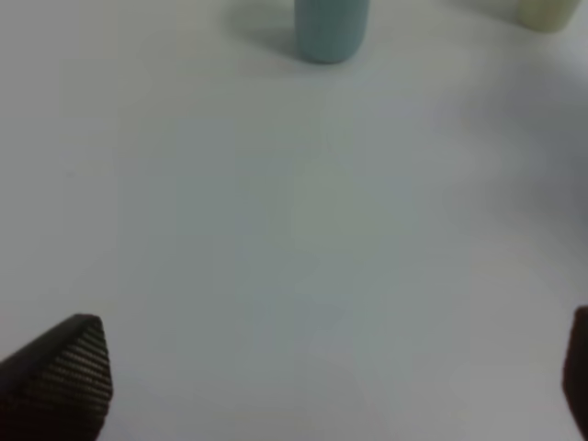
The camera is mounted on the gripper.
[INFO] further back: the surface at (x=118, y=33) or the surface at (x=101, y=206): surface at (x=118, y=33)
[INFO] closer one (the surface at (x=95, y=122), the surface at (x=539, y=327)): surface at (x=539, y=327)
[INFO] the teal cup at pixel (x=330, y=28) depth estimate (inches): 17
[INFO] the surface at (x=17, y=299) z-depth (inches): 14
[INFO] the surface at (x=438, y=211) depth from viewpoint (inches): 15
